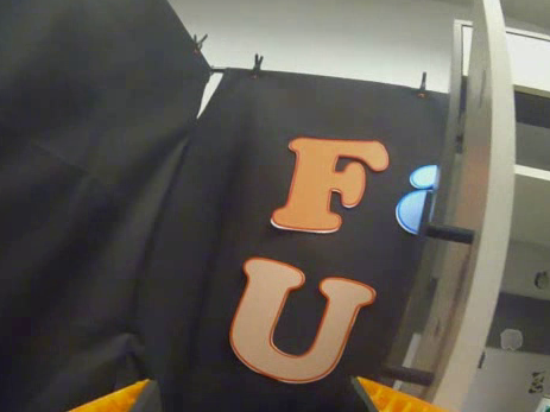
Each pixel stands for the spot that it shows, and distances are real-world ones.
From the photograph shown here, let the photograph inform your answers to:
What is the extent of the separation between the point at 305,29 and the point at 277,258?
3.530 ft

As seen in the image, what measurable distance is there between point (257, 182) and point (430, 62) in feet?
2.667

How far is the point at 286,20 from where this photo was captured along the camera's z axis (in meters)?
1.430

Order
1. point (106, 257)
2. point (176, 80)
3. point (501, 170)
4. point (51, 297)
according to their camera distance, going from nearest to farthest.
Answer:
1. point (501, 170)
2. point (51, 297)
3. point (106, 257)
4. point (176, 80)

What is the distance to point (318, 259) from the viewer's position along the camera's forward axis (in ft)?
2.903

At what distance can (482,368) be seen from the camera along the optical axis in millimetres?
577

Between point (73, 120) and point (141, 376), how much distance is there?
681 mm

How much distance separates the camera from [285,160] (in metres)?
1.021

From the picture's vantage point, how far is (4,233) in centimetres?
50.1

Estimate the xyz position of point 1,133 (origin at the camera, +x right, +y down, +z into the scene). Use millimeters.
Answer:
(-429, -129, 476)

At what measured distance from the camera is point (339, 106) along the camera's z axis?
3.483ft

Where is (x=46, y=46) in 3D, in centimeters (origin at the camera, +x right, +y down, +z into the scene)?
(-39.9, -32.0, 52.7)

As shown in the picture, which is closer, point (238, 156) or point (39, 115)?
point (39, 115)

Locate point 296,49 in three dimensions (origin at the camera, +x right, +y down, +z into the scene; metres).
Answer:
(0.088, -0.684, 1.349)

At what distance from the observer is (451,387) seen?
14.6 cm

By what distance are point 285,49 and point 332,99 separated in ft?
1.488

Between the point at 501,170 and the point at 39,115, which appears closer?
the point at 501,170

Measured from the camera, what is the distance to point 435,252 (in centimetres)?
39.8

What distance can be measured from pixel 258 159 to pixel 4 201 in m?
0.684

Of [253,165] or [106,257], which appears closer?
[106,257]

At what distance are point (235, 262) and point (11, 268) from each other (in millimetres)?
537

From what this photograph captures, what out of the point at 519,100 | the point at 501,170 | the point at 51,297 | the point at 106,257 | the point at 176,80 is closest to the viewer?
the point at 501,170

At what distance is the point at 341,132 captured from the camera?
3.348 ft
